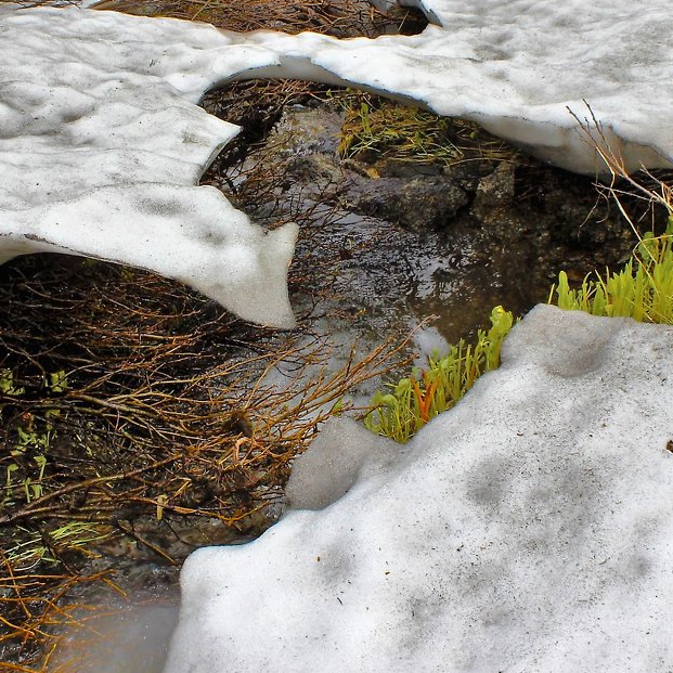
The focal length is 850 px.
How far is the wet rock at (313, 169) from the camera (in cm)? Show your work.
Edge pixels: (287, 168), (346, 178)
Physical size ~ 27.5 cm
Size in pixels = sqrt((346 - 287)**2 + (178 - 168)**2) = 60 px
Depth = focal length * physical size / size in pixels = 850 * 27.5 / 60 = 389.6 cm
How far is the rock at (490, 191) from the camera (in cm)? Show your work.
Edge pixels: (505, 160), (484, 223)
Physical size ~ 29.1 cm
Size in pixels = sqrt((505 - 484)**2 + (223 - 160)**2) = 66 px
Depth = focal length * physical size / size in pixels = 850 * 29.1 / 66 = 374.8 cm
